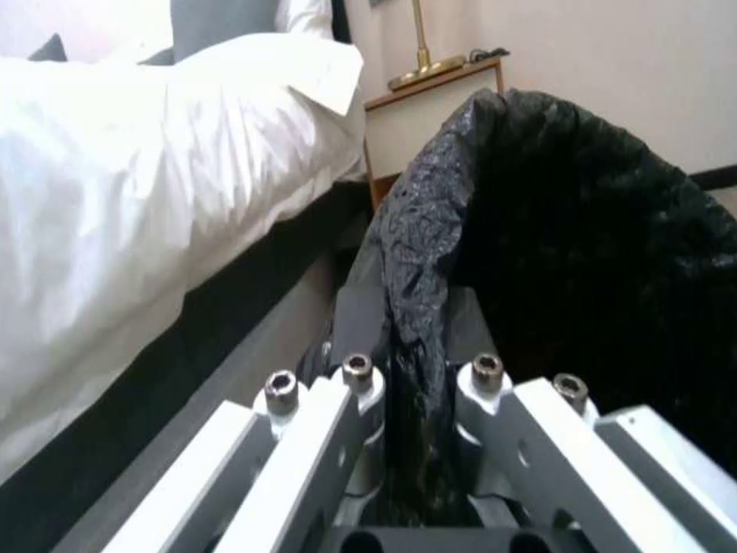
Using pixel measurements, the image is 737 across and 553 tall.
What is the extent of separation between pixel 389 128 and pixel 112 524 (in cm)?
88.2

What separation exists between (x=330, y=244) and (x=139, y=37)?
1.049 m

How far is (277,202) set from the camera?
2.294 ft

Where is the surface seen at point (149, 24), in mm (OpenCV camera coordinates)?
(-830, -717, 1429)

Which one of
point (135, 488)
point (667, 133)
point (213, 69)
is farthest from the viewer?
point (667, 133)

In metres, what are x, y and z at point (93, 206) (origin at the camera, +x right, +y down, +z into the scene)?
(-0.285, -0.054, 0.389)

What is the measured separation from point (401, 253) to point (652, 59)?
4.326ft

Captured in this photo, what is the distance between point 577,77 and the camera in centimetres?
114.2

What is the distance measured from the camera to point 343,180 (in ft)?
3.584

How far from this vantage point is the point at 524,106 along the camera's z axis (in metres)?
0.174

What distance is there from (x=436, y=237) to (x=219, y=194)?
49.2 centimetres

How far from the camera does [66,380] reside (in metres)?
0.364

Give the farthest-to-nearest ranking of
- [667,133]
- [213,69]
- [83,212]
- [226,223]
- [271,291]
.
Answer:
[667,133] > [271,291] > [213,69] > [226,223] > [83,212]

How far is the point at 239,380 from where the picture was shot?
2.020ft

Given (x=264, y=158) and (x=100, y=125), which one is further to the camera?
(x=264, y=158)

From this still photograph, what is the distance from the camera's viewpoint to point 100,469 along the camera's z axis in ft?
1.376

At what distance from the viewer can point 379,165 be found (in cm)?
108.5

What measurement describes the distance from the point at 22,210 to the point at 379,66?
1.165 metres

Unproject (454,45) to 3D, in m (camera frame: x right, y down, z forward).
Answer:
(0.281, -0.568, 1.232)

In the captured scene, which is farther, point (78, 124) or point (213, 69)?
point (213, 69)

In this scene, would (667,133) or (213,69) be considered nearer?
(213,69)

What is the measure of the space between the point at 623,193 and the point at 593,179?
0.65 inches

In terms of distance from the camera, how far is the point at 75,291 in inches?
14.28
